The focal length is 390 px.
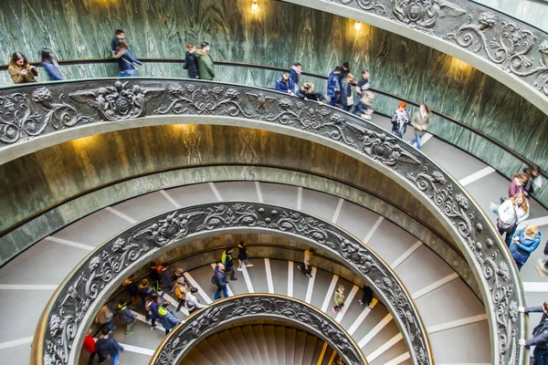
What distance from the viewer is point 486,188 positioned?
9.44m

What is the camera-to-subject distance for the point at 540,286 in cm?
723

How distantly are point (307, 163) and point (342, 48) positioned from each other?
3.79 meters

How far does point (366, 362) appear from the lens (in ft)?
36.3

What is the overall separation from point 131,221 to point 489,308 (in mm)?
8994

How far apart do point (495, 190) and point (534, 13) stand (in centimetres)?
405

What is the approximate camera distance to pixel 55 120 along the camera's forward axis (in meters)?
8.67

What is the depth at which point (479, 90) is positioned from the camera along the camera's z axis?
10055 mm

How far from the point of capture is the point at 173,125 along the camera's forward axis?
12.1 m

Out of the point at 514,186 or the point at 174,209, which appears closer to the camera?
the point at 514,186

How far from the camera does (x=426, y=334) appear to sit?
27.9 ft

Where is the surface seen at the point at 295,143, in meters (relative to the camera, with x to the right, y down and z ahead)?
(0.71, -1.28, 12.95)

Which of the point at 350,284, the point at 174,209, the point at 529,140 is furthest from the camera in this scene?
the point at 350,284

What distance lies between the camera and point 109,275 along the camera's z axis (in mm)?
9844

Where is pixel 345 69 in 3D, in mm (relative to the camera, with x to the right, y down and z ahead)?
(1886, -2967, 10328)

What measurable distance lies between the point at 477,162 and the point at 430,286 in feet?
11.3

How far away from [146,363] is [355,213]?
7549 millimetres

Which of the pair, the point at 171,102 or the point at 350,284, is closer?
the point at 171,102

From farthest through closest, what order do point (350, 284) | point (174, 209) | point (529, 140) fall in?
point (350, 284) > point (174, 209) > point (529, 140)

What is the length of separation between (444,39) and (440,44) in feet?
0.42

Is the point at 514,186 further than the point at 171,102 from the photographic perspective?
No

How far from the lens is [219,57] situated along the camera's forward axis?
12.1 metres

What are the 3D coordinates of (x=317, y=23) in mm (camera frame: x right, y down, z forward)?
(1266, -4649, 11453)
